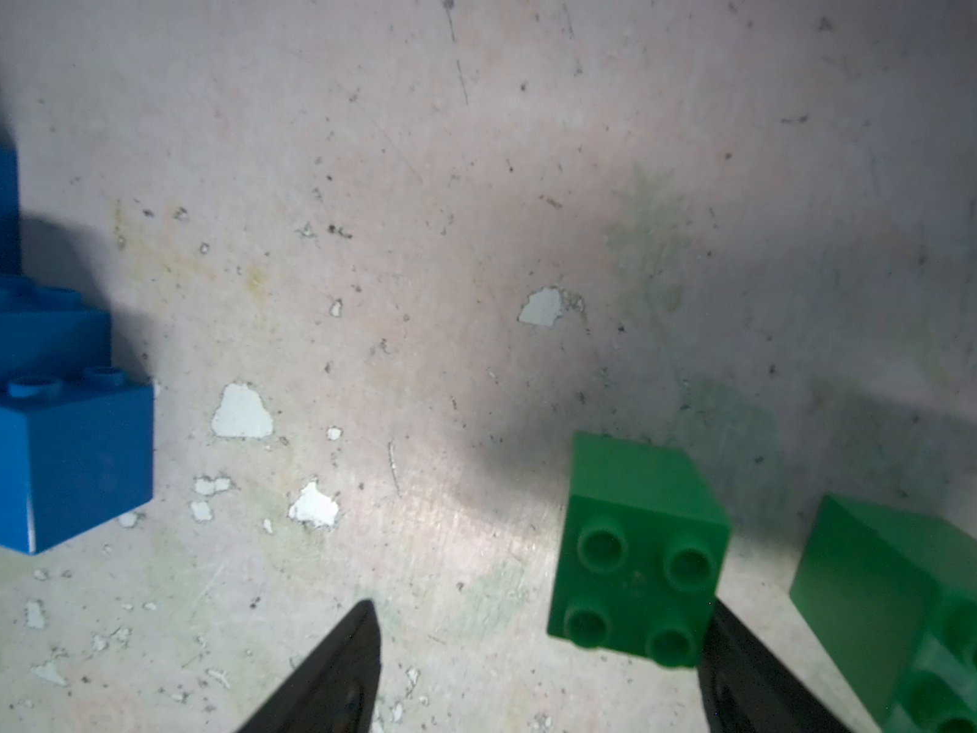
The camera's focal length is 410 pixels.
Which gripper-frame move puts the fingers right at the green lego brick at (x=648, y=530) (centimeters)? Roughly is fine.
2 to the right, 3 up, 1 back

